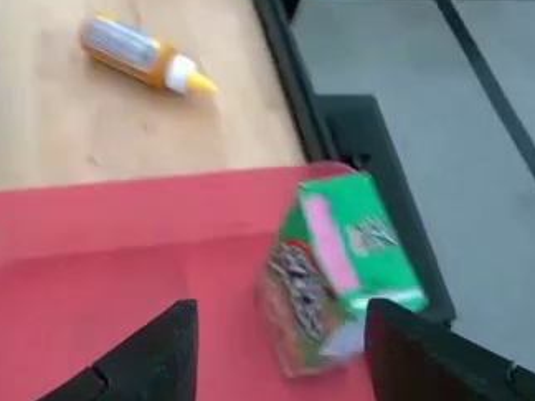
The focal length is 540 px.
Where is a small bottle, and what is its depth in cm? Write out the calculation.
Location: (114, 42)
Edge pixels: (83, 28), (215, 90)
Size in pixels = √((215 − 83)² + (90 − 28)²) = 146 px
Actual size ≈ 11.8 cm
Distance from the camera = focal length × actual size ÷ size in pixels = 540 × 11.8 ÷ 146 = 43.6 cm
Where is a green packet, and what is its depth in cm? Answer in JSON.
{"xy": [337, 264], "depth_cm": 25.5}
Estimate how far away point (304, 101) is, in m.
0.460
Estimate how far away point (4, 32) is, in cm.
46.6
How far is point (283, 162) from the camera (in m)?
0.437
